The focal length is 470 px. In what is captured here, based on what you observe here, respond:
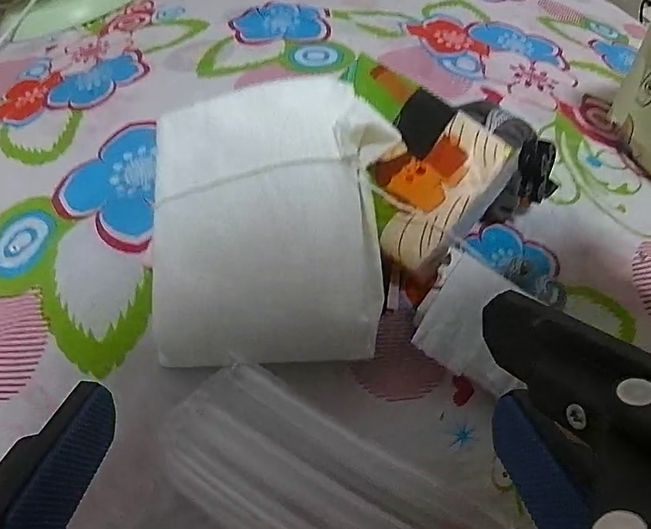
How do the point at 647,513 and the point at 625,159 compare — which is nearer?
the point at 647,513

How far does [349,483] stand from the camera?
12.5 cm

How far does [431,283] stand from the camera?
0.516 feet

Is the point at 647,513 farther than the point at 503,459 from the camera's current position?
No

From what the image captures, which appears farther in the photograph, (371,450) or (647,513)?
(371,450)

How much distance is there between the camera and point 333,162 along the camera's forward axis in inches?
5.33

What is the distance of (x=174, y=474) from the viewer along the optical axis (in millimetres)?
125

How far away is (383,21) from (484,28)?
7.8 cm

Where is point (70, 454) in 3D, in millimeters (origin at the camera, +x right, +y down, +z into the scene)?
(-53, 41, 84)

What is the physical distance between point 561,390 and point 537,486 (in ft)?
0.08

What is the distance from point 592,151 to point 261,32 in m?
0.23

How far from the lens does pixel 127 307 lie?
0.16m

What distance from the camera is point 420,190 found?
147 mm

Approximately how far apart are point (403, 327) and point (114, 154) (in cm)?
16.4

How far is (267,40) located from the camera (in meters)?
0.29

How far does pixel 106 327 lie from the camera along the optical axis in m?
0.16

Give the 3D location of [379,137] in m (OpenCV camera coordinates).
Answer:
(0.016, -0.038, 0.138)

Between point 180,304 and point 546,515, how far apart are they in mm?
112

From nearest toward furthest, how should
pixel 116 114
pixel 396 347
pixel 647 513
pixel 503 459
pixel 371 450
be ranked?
pixel 647 513
pixel 503 459
pixel 371 450
pixel 396 347
pixel 116 114

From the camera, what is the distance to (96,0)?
0.35 metres

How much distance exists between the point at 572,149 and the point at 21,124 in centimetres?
32.0

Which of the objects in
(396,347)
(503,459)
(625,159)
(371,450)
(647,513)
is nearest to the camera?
(647,513)

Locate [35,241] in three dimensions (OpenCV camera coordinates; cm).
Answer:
(-12.8, -1.0, 18.1)
